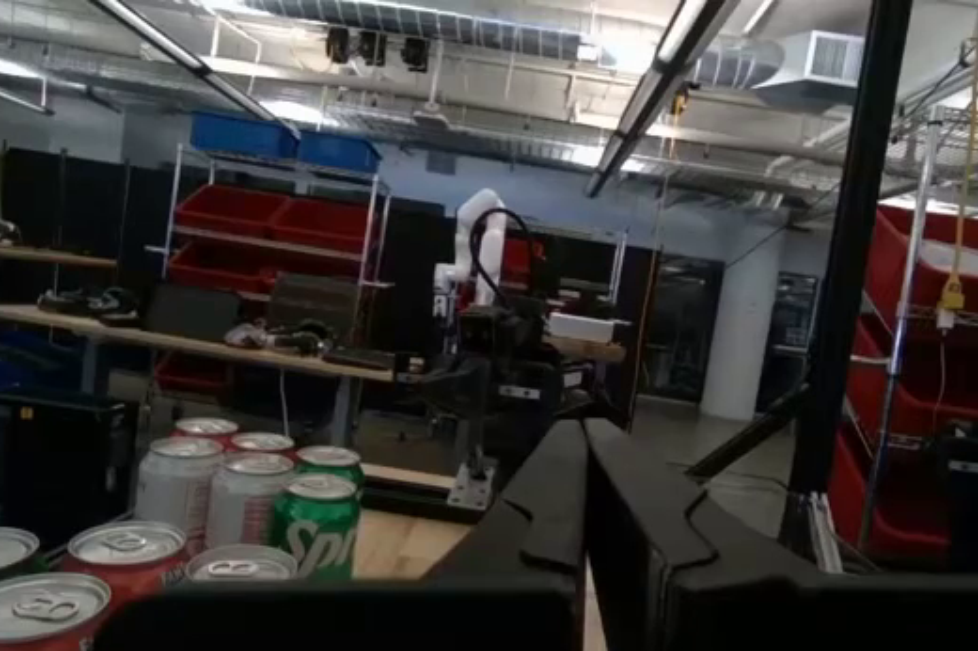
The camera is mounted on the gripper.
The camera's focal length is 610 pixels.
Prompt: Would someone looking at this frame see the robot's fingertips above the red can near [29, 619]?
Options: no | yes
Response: yes

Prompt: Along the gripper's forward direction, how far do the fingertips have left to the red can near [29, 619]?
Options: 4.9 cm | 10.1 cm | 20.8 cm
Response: 10.1 cm

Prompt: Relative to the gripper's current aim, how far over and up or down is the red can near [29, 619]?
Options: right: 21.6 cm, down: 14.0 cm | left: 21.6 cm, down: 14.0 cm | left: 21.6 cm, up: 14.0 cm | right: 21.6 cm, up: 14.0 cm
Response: left: 21.6 cm, down: 14.0 cm

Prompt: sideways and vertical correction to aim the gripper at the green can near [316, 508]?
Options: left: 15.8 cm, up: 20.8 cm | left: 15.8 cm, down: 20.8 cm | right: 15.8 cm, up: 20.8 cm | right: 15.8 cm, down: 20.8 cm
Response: left: 15.8 cm, down: 20.8 cm

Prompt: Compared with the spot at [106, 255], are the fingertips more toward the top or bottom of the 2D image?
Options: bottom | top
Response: bottom

